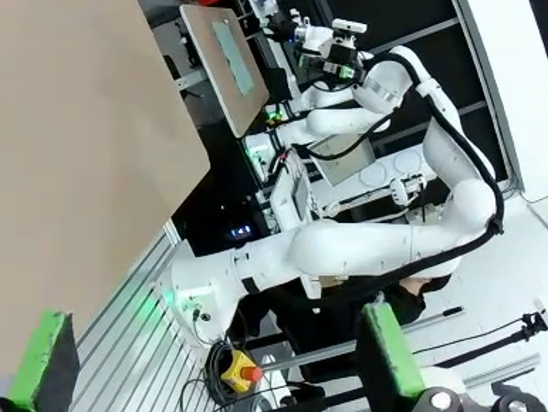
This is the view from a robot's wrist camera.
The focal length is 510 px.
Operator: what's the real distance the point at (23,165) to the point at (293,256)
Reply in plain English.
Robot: Close to 63.3 centimetres.
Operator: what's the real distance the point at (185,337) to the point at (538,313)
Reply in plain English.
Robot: Close to 72.9 centimetres.
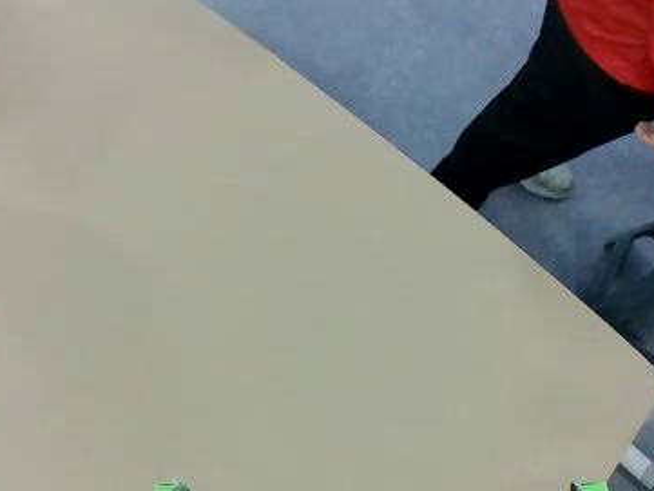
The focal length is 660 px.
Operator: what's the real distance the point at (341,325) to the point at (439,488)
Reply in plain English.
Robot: Close to 19.6 centimetres.
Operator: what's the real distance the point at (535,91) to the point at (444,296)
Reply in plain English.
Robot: Close to 44.8 centimetres.
